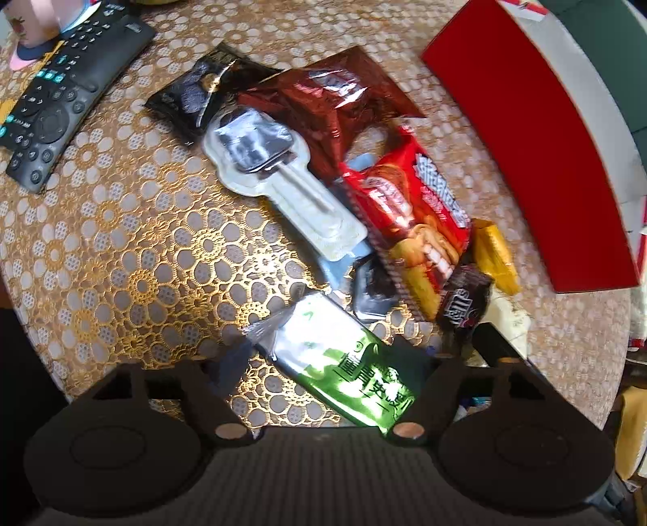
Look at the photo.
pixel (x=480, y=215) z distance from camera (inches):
8.7
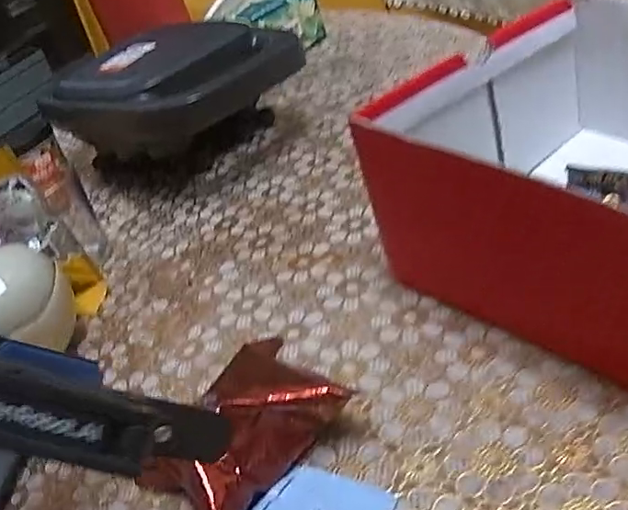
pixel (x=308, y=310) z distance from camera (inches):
15.8
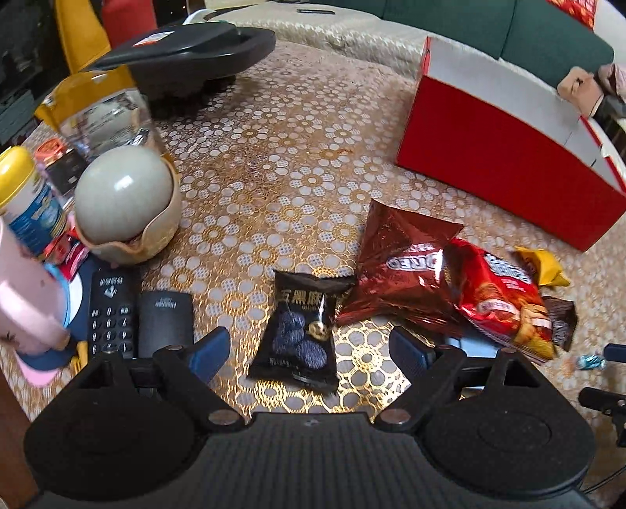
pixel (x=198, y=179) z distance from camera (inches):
10.5
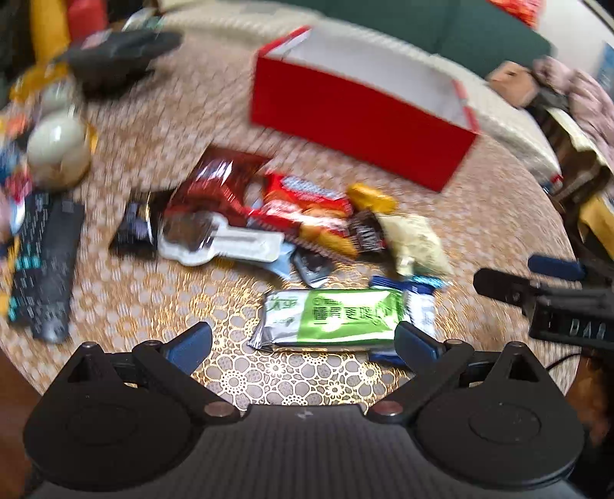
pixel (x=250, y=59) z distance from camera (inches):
19.6
